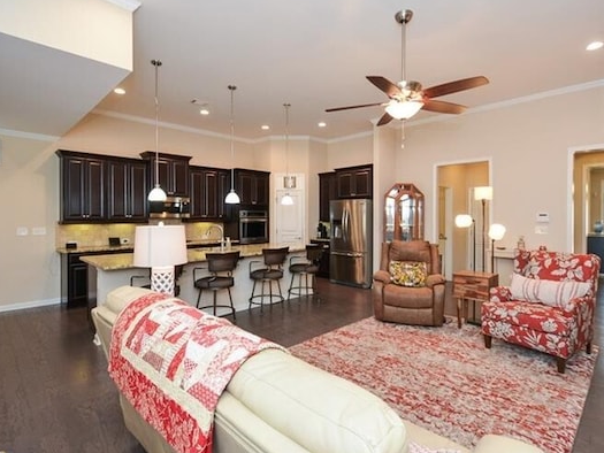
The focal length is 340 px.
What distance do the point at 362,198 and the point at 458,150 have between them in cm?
195

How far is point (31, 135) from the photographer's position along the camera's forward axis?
538 cm

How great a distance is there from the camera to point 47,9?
8.47 ft

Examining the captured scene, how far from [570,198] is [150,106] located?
6683mm

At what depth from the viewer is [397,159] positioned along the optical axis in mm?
6823

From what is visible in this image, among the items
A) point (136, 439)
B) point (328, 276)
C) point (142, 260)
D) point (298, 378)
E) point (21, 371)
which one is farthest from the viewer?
point (328, 276)

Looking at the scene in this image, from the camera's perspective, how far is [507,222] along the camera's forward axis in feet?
17.7

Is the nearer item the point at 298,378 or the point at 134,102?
the point at 298,378

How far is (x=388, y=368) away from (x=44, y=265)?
5.54m

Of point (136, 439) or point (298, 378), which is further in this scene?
point (136, 439)

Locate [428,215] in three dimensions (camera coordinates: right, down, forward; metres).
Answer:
(2.37, -0.20, 6.28)

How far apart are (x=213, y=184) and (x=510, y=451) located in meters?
6.74

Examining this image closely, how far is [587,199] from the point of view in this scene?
294 inches

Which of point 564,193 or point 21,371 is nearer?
point 21,371

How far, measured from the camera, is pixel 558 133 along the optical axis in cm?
489

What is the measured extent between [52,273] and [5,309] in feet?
2.49

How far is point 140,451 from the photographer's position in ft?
6.70

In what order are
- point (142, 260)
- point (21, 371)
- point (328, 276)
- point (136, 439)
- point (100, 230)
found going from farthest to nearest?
point (328, 276)
point (100, 230)
point (21, 371)
point (142, 260)
point (136, 439)

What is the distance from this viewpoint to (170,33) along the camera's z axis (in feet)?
11.3

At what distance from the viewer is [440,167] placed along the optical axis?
6239 millimetres

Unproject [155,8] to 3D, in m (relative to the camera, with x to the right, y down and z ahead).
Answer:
(-1.29, -1.93, 3.04)

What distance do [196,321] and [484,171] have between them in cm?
766

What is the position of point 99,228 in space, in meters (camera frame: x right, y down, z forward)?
(-3.51, 0.03, 5.97)
